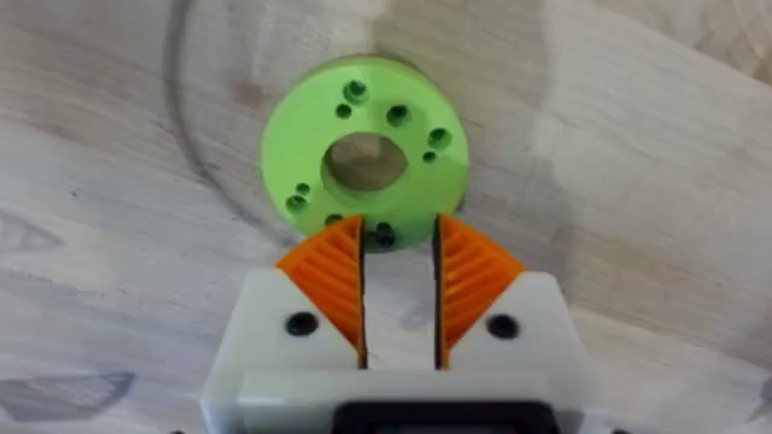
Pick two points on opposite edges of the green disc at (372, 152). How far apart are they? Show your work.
Actual size: about 8.6 cm
Edges: (266, 127), (467, 176)
Size in the image = sqrt((467 - 266)^2 + (176 - 127)^2) = 207 px
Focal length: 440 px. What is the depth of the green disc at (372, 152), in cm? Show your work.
Distance from the camera = focal length * actual size / size in the image = 440 * 8.6 / 207 = 18.3 cm
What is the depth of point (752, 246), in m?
0.232
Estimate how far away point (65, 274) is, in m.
0.242
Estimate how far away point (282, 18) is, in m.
0.176
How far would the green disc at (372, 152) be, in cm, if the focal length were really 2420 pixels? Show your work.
Distance from the camera = focal length * actual size / size in the image = 2420 * 8.6 / 207 = 100.5 cm
